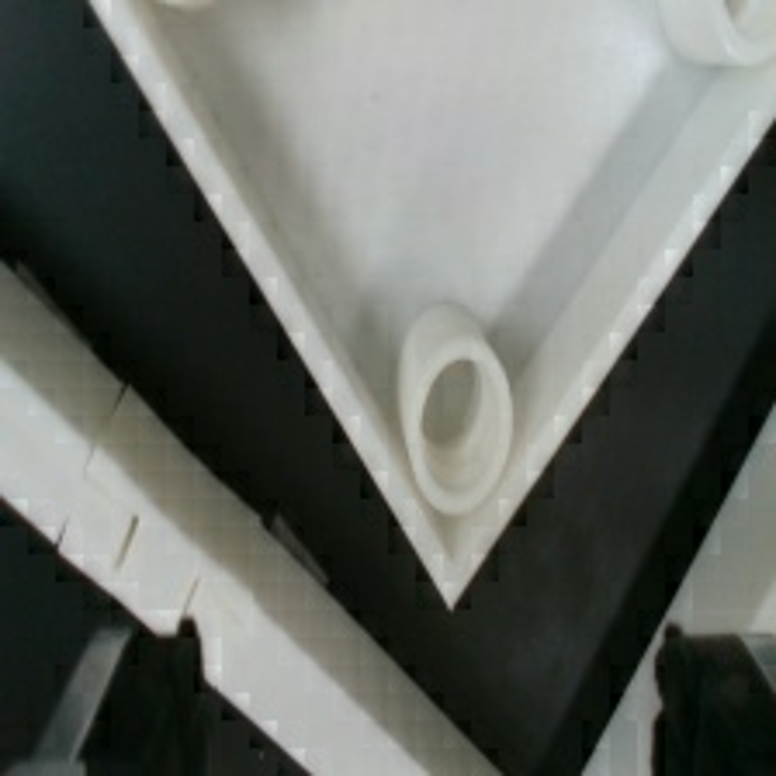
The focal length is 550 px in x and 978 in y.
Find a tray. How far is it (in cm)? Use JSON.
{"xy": [542, 171], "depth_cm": 18.0}
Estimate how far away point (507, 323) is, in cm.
18.8
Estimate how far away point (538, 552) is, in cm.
20.8
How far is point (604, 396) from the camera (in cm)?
20.1
